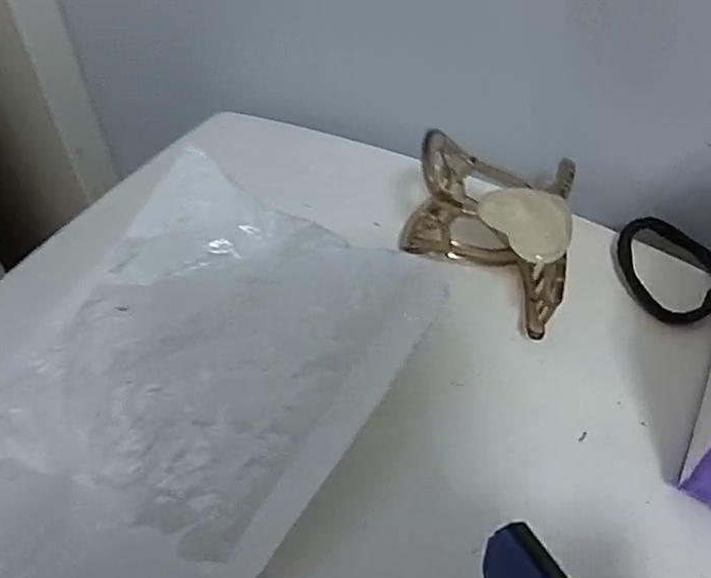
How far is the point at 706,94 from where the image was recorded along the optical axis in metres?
0.174

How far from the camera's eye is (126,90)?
31.7 centimetres

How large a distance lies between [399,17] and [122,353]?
0.150 metres

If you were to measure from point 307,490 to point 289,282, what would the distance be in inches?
2.77

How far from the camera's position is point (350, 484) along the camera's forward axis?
0.492 feet

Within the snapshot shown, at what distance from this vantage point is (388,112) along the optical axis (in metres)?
0.247

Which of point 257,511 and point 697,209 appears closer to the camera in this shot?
point 257,511

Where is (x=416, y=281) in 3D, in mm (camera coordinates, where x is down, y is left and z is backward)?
(-2, -18, -194)

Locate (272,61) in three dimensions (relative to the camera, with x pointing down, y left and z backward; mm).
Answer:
(-97, 32, -258)

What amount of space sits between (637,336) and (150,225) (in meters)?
0.169

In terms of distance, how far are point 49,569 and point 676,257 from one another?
21.4 cm

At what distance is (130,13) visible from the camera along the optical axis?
27.7cm

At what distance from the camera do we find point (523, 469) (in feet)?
0.491

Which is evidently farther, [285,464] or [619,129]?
[619,129]

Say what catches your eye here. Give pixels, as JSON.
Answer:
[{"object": "black hair tie", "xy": [673, 285]}]

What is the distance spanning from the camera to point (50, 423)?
0.539 feet

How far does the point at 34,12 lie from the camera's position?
0.932ft
